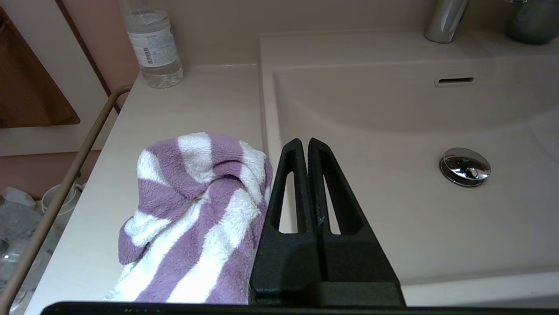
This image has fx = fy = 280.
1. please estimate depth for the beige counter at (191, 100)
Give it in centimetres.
about 45cm
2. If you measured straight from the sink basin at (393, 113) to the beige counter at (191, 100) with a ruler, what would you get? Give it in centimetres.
about 34cm
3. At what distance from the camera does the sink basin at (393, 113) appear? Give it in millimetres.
about 481mm
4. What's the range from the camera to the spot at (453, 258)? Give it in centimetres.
about 32cm
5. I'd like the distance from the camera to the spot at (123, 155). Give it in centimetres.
about 37cm
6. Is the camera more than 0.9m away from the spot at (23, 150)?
no
